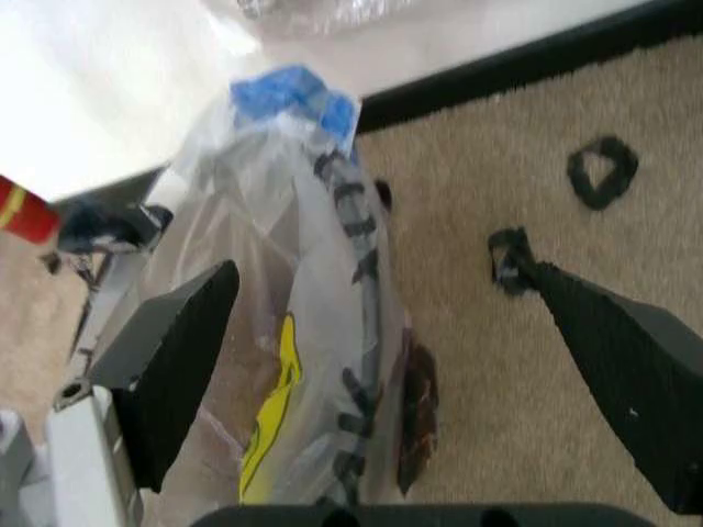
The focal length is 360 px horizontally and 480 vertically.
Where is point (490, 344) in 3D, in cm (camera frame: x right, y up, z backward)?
(15.4, -6.5, -38.8)

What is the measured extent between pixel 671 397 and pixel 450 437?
327mm

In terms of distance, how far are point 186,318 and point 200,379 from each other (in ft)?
0.05

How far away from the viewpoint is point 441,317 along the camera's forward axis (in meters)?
0.42

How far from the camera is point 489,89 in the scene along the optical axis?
1.504 feet

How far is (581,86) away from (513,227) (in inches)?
6.14

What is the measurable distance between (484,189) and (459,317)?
127 mm

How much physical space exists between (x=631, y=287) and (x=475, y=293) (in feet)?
0.49

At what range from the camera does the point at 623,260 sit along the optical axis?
0.36 meters

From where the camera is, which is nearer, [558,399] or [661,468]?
[661,468]

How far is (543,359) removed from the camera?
0.36 meters

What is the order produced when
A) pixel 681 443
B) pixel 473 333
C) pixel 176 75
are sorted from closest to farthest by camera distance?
pixel 681 443 < pixel 473 333 < pixel 176 75

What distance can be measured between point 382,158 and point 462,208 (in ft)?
0.42

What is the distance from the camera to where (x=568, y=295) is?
10.4cm

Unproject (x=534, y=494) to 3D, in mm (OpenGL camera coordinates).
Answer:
(175, -163, -334)

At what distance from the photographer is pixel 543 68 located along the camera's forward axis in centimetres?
43.0

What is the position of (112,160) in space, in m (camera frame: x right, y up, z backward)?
(-0.421, 0.139, -0.625)

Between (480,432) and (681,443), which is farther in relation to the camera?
(480,432)

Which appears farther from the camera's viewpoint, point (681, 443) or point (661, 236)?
point (661, 236)

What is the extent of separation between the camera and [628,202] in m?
0.38

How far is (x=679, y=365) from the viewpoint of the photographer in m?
0.07

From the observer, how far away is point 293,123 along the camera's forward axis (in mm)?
211

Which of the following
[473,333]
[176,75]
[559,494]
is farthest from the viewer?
[176,75]
